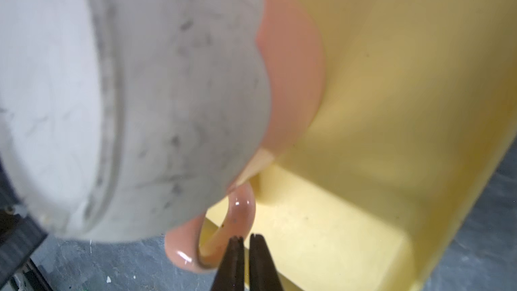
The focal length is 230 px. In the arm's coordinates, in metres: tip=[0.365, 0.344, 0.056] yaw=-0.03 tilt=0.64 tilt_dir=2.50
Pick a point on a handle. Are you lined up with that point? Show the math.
Handle: pixel (238, 219)
Spot straight below the gripper: (280, 205)
Gap right in the picture ≈ -0.015 m
Gap up in the picture ≈ -0.002 m
Picture right, in the arm's axes = (cos(yaw), sin(yaw)) = (cos(-0.03), sin(-0.03)) = (1.000, -0.030)
Picture up, in the arm's axes = (-sin(yaw), cos(yaw)) = (0.030, 1.000)
Move = gap right × picture right + gap up × picture up = -0.015 × (1.000, -0.030) + (-0.002) × (0.030, 1.000) = (-0.015, -0.002) m
Target = tip + move = (0.365, 0.344) + (-0.015, -0.002) = (0.350, 0.342) m
Length of the move = √((-0.015)² + (-0.002)²) = 0.015 m
Lined up (within 0.02 m)? 0.015 < 0.02, so yes
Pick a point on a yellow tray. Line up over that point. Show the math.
Yellow tray: pixel (441, 1)
Spot straight below the gripper: (280, 205)
Gap right in the picture ≈ 0.062 m
Gap up in the picture ≈ 0.091 m
Picture right, in the arm's axes = (cos(yaw), sin(yaw)) = (cos(-0.03), sin(-0.03)) = (1.000, -0.030)
Picture up, in the arm's axes = (-sin(yaw), cos(yaw)) = (0.030, 1.000)
Move = gap right × picture right + gap up × picture up = 0.062 × (1.000, -0.030) + 0.091 × (0.030, 1.000) = (0.065, 0.089) m
Target = tip + move = (0.365, 0.344) + (0.065, 0.089) = (0.430, 0.433) m
Length of the move = √(0.065² + 0.089²) = 0.110 m
Lined up before the move (within 0.02 m)? 0.110 ≥ 0.02, so no
